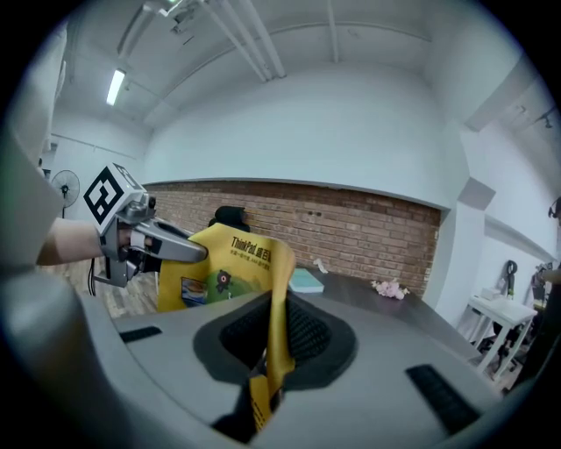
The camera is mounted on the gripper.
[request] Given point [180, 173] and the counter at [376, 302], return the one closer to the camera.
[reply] counter at [376, 302]
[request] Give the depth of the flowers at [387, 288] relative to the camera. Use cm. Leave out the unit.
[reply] 63.6
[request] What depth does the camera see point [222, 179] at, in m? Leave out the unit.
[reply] 1.283
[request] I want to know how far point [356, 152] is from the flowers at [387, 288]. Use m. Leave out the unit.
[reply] 0.970
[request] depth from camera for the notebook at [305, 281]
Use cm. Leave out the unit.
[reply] 68.8
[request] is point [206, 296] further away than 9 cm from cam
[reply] yes
